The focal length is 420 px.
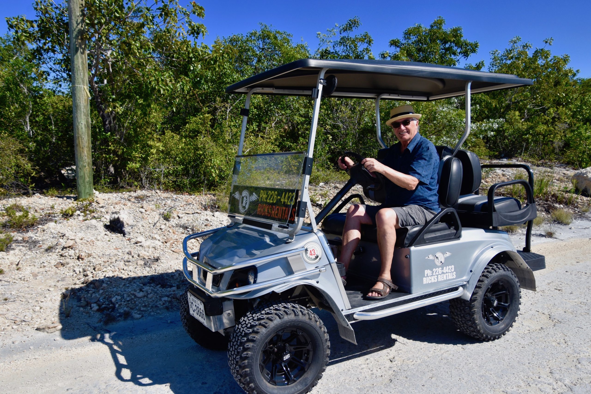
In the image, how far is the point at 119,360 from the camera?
3.31m

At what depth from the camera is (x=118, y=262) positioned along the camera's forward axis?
5.00 m

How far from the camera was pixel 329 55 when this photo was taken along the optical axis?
14.3m

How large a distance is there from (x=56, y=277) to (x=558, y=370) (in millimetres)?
4909

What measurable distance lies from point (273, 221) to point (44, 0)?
280 inches

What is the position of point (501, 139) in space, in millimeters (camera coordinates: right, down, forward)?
(7652, -2141, 15414)

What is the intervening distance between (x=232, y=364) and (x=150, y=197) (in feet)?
18.0

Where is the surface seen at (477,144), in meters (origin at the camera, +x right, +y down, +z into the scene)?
(6.14, -1.78, 14.06)

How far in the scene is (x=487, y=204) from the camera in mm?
3889

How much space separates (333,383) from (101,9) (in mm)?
7240

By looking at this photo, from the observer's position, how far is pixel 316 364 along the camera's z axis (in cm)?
280

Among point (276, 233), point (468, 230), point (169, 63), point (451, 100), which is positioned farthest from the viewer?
point (451, 100)

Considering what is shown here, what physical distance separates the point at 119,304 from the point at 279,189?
92.5 inches

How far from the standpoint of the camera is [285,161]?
3.13m

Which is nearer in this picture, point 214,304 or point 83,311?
point 214,304

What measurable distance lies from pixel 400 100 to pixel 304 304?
8.60 ft

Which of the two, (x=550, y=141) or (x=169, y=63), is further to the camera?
(x=550, y=141)

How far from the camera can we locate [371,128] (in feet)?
38.1

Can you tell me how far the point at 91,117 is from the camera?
26.7ft

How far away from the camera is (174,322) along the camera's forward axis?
404 cm

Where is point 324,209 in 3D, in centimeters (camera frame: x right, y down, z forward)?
(27, 11, 396)

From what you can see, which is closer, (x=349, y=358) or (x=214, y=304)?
(x=214, y=304)

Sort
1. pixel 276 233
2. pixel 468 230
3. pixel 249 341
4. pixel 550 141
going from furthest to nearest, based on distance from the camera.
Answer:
pixel 550 141 > pixel 468 230 > pixel 276 233 > pixel 249 341
